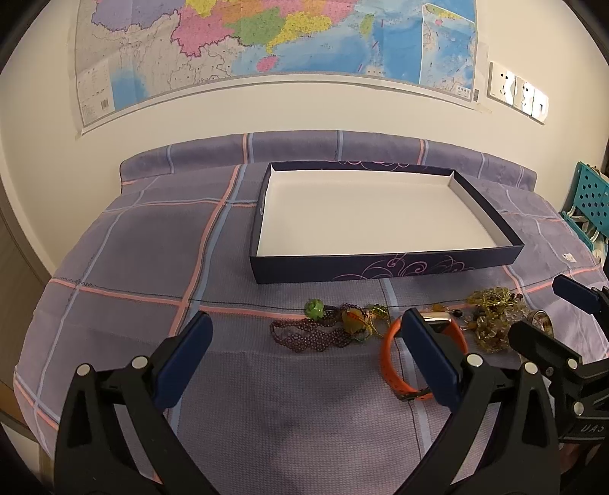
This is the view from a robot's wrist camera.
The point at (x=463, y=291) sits 0.18 m from the camera.
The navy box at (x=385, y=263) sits 0.18 m from the camera.
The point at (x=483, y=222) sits 0.25 m from the camera.
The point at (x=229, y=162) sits 0.40 m from the camera.
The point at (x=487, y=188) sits 0.33 m from the camera.
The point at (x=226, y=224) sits 0.25 m from the camera.
